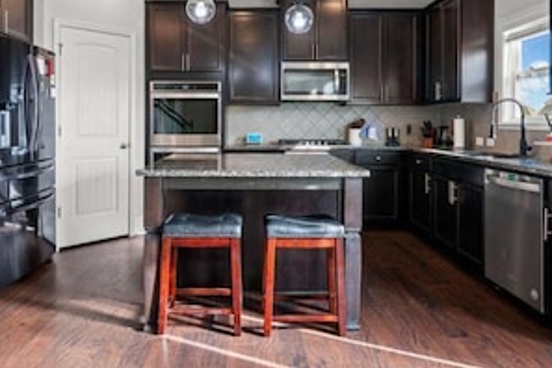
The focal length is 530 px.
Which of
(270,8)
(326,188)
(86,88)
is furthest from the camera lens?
(270,8)

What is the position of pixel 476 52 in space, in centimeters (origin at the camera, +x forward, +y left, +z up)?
(488, -184, 123)

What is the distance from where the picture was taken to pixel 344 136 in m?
6.14

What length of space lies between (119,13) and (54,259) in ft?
7.78

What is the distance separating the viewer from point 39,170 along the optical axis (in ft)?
12.9

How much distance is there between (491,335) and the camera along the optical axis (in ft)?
9.83

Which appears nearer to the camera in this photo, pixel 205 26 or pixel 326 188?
pixel 326 188

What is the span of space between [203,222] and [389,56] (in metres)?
3.77

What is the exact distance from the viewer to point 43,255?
4.09m

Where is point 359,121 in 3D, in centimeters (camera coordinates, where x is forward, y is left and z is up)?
(606, -94, 74)

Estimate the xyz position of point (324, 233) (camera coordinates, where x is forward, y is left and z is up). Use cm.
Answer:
(281, -24, -24)

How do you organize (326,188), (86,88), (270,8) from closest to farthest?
1. (326,188)
2. (86,88)
3. (270,8)

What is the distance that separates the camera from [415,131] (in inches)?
246

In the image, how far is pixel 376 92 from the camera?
5.84m

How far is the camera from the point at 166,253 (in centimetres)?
280

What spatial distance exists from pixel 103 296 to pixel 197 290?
2.75 feet

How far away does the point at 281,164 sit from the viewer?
322cm

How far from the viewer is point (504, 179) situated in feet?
11.4

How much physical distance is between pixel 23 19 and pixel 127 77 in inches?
47.5

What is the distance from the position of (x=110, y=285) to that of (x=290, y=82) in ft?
9.95

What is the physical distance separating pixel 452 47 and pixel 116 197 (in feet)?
11.6

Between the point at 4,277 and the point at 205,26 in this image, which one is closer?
the point at 4,277
